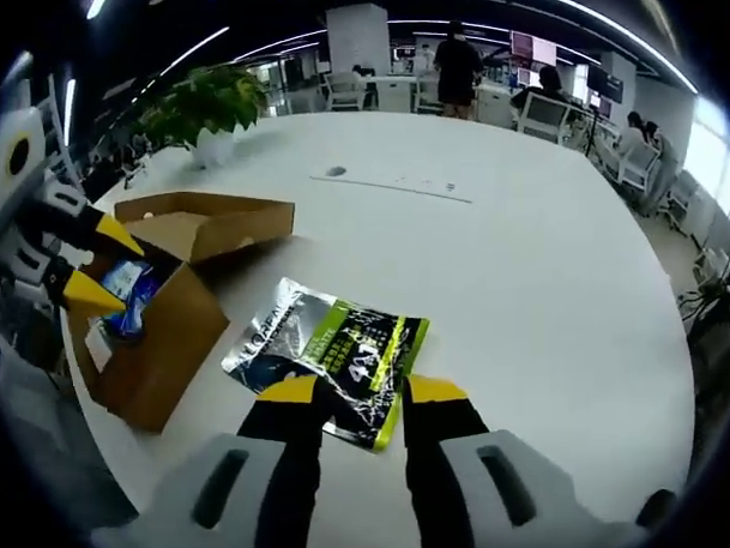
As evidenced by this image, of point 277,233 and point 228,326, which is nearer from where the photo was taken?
point 228,326

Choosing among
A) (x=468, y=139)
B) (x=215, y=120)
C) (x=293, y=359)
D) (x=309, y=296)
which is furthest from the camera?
(x=468, y=139)

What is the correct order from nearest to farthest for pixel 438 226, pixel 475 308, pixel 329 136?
pixel 475 308 → pixel 438 226 → pixel 329 136

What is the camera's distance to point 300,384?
0.097m

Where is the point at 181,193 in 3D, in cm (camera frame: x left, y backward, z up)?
(35.7, -37.8, 15.4)

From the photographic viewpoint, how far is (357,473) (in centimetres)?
13.9

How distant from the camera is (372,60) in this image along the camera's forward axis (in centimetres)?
387.6

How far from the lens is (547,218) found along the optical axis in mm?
321

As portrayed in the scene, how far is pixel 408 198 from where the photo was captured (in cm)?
36.9

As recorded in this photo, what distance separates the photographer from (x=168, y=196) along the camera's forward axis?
1.173 ft

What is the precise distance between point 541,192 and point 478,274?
0.288 metres

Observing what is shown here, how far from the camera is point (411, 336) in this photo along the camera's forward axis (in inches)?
8.24

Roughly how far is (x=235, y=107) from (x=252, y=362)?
64.8 centimetres

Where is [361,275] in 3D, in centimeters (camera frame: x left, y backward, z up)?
(0.4, -27.0, -0.1)

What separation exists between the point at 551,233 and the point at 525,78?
10.343 feet

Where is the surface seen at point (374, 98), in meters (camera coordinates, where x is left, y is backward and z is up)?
(-0.131, -2.672, 2.239)

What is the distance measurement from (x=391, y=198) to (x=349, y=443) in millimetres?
327

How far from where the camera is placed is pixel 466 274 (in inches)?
10.19

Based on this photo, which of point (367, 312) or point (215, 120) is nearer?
point (367, 312)

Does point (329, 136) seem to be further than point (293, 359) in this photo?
Yes

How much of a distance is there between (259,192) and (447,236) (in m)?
0.346

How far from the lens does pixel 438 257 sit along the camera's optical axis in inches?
11.03

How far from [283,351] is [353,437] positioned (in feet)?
0.319
